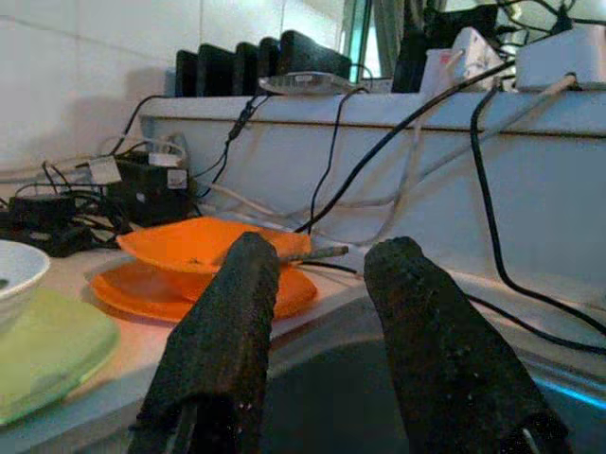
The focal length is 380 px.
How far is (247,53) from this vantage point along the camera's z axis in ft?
2.260

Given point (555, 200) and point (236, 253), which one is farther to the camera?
point (555, 200)

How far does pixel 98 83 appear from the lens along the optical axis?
2.424 ft

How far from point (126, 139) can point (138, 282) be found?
469 mm

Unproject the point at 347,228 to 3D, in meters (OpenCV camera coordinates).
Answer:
(0.062, 0.007, 0.511)

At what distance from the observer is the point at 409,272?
0.081m

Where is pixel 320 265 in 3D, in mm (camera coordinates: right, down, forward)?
(26, 55, 505)

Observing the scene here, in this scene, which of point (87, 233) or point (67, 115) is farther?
point (67, 115)

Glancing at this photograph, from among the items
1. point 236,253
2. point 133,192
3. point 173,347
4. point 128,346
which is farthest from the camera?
point 133,192

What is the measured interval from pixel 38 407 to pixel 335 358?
21.1 centimetres

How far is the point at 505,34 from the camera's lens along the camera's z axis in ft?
1.414

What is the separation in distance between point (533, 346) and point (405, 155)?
232 mm

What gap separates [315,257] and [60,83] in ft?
2.174

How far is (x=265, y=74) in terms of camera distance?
2.139 ft

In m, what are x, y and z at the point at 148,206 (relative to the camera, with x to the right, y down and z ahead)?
(-0.255, -0.028, 0.638)

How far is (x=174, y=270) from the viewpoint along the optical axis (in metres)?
0.313

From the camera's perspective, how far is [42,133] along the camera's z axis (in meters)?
0.693

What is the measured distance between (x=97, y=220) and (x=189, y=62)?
378mm

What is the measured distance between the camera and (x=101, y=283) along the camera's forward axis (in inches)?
14.43

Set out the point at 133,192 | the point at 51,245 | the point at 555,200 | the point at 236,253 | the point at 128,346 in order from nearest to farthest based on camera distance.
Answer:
the point at 236,253, the point at 128,346, the point at 555,200, the point at 51,245, the point at 133,192

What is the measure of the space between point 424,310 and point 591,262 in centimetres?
36.5

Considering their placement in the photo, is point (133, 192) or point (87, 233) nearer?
point (87, 233)

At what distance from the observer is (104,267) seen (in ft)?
1.512
